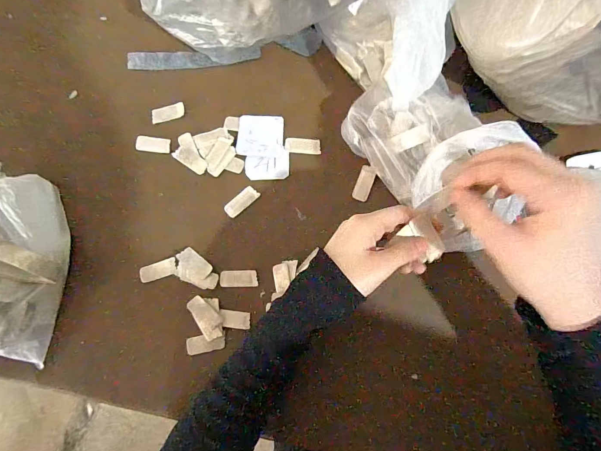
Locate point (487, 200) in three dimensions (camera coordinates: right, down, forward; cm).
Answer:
(13.3, -1.8, 23.1)

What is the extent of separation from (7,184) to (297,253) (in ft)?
1.043

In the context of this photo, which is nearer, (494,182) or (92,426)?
(494,182)

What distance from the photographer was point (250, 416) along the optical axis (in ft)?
1.105

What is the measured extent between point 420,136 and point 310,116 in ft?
0.436

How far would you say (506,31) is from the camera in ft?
0.900

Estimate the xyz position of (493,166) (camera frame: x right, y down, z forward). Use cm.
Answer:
(13.7, -4.2, 23.0)

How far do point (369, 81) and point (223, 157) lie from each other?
0.620 feet

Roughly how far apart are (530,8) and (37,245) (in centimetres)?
50.8

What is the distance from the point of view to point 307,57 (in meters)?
0.399

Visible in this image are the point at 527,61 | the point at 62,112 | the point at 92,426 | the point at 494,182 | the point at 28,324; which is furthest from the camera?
the point at 92,426

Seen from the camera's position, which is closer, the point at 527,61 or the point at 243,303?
the point at 527,61

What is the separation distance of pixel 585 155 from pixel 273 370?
0.418 meters

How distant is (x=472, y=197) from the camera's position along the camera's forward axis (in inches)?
9.42

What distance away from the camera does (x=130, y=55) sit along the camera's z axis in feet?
1.342

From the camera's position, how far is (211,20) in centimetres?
34.3

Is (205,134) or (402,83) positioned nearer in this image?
(402,83)

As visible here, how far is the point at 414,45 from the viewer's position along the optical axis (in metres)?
0.281

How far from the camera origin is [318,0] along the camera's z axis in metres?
0.339

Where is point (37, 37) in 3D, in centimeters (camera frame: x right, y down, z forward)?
(-33.6, -24.0, 43.1)

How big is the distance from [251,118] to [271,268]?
0.585 ft

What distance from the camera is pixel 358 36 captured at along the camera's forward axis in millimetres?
352

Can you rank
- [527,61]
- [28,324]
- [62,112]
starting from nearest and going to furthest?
[527,61], [28,324], [62,112]
